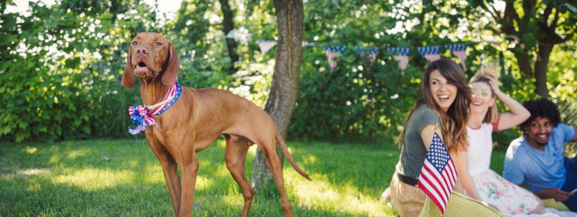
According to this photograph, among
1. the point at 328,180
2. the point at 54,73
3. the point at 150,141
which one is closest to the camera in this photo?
the point at 150,141

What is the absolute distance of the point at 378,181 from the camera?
18.2 feet

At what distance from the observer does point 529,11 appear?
271 inches

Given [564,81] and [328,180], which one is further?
[564,81]

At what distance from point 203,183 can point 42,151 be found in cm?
354

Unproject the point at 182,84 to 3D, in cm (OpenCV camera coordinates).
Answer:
(-232, -52, 954)

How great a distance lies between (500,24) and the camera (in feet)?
28.1

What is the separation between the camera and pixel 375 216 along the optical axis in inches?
157

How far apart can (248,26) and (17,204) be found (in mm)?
8044

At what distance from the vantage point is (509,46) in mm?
7234

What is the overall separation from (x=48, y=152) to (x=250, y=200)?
4777 millimetres

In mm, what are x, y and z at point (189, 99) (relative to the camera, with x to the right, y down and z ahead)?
(-658, -59, 2904)

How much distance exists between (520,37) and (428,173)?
18.1ft

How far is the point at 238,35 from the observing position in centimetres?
1000

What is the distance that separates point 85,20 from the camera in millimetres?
4266

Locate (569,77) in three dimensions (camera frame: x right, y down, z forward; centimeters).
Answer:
(826, -91, 1283)

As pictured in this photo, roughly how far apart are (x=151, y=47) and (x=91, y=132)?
23.9 ft

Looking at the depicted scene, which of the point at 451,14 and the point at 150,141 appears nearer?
the point at 150,141

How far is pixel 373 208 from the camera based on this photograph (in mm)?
4230

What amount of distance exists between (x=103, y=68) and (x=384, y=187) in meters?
6.69

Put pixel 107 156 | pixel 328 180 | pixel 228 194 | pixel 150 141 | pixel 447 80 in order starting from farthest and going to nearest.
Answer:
pixel 107 156 > pixel 328 180 > pixel 228 194 > pixel 447 80 > pixel 150 141

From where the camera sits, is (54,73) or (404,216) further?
(54,73)

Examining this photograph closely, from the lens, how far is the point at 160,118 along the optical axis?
8.89 feet
